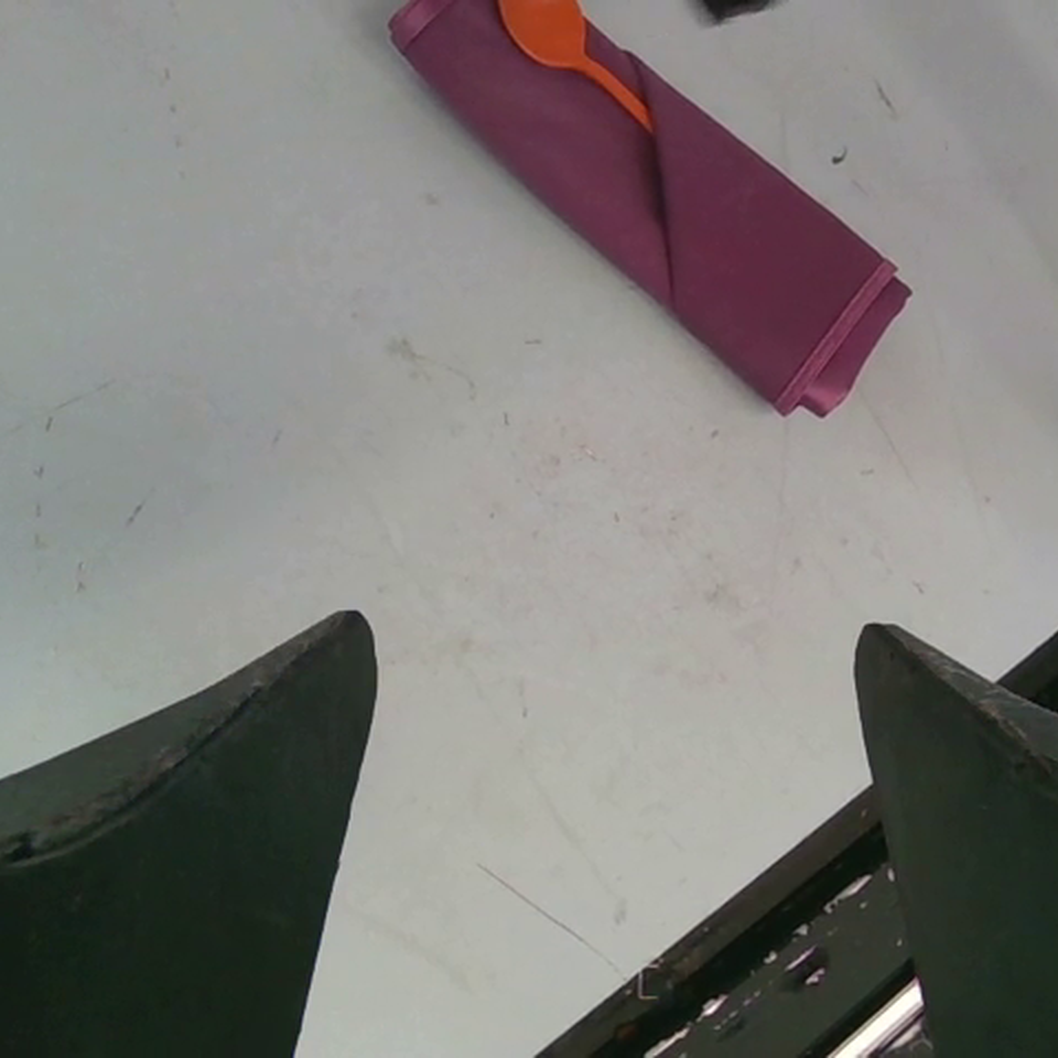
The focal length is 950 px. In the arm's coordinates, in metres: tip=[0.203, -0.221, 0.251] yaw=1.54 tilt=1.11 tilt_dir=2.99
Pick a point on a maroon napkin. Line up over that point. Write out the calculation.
Maroon napkin: at (719, 236)
Where the gripper would land: (469, 700)
Offset right in the picture ≈ 0.103 m
Offset up in the picture ≈ 0.203 m
Picture right, in the arm's axes = (cos(yaw), sin(yaw)) = (cos(1.54), sin(1.54)) = (0.031, 1.000)
Picture up, in the arm's axes = (-sin(yaw), cos(yaw)) = (-1.000, 0.031)
Move = offset right * picture right + offset up * picture up = 0.103 * (0.031, 1.000) + 0.203 * (-1.000, 0.031) = (-0.200, 0.109) m
New position = tip + move = (0.203, -0.221) + (-0.200, 0.109) = (0.003, -0.112) m
Length of the move = sqrt((-0.200)^2 + 0.109^2) = 0.228 m
Already lined up (within 0.02 m)? 0.228 >= 0.02, so no
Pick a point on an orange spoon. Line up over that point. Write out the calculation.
Orange spoon: at (563, 56)
Where the gripper would land: (469, 700)
Offset right in the picture ≈ 0.030 m
Offset up in the picture ≈ 0.279 m
Picture right, in the arm's axes = (cos(yaw), sin(yaw)) = (cos(1.54), sin(1.54)) = (0.031, 1.000)
Picture up, in the arm's axes = (-sin(yaw), cos(yaw)) = (-1.000, 0.031)
Move = offset right * picture right + offset up * picture up = 0.030 * (0.031, 1.000) + 0.279 * (-1.000, 0.031) = (-0.278, 0.039) m
New position = tip + move = (0.203, -0.221) + (-0.278, 0.039) = (-0.075, -0.182) m
Length of the move = sqrt((-0.278)^2 + 0.039^2) = 0.281 m
Already lined up (within 0.02 m)? 0.281 >= 0.02, so no
